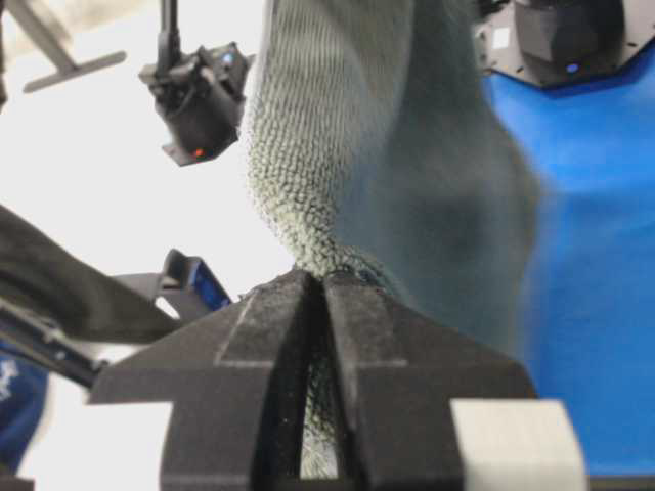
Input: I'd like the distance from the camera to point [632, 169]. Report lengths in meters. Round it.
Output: 0.65 meters
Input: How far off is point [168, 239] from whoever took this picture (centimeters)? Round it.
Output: 82 centimeters
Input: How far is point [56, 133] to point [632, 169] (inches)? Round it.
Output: 34 inches
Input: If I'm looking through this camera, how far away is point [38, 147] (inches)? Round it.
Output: 42 inches
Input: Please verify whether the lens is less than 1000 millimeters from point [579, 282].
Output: yes
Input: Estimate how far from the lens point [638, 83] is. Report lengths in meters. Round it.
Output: 0.71 meters
